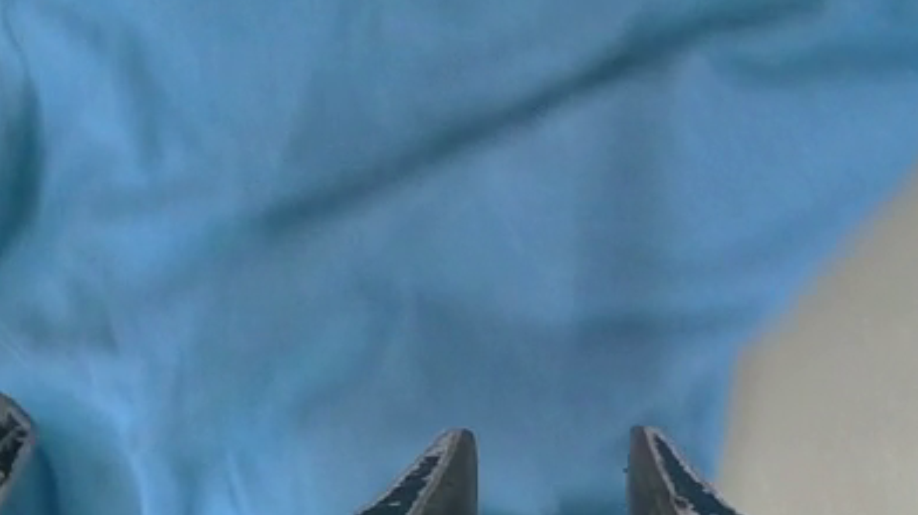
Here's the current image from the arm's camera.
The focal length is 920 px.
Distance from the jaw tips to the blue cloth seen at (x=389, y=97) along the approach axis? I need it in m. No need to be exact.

0.10

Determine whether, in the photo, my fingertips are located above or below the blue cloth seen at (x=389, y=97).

below

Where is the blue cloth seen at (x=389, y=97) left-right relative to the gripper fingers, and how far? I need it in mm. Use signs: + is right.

-38

